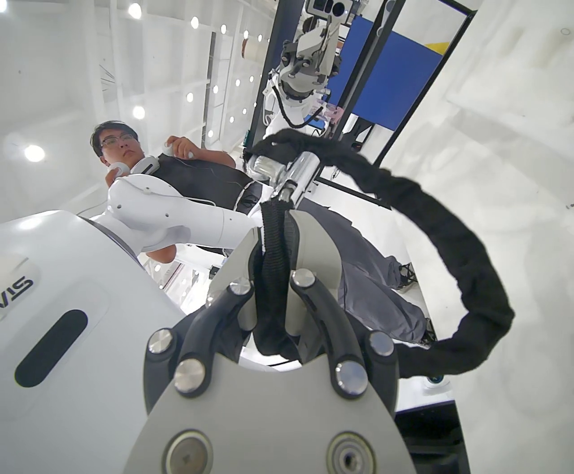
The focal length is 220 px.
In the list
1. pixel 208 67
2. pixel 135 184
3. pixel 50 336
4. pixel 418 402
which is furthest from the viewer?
pixel 208 67

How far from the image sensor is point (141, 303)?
252mm

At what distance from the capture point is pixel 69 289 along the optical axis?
0.641 ft

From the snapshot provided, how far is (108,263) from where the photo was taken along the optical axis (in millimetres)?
243

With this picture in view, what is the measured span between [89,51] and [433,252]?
4269 millimetres

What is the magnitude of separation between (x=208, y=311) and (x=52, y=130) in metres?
4.067

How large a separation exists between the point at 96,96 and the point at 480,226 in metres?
4.345

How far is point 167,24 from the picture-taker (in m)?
3.251

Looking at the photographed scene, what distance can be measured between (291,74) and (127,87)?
423.6 cm

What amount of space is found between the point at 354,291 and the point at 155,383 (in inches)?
33.35

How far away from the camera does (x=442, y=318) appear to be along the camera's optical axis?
286 mm

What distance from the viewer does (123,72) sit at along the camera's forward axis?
3087 millimetres

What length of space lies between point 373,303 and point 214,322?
0.873 metres

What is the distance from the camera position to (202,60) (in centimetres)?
412.1

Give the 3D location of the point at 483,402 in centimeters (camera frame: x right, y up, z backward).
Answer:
(21.5, -18.5, -19.5)

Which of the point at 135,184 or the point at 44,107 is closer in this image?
the point at 135,184

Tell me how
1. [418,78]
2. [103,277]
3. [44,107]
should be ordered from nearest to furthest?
[103,277], [418,78], [44,107]

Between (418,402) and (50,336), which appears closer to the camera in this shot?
(50,336)

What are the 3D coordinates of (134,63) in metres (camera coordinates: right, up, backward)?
(-2.184, 2.469, -3.152)

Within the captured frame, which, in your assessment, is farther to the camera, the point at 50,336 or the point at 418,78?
the point at 418,78

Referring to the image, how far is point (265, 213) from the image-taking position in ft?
0.370

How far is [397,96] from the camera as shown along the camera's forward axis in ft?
6.142

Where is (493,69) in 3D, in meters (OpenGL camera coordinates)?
(0.325, 0.233, -0.285)
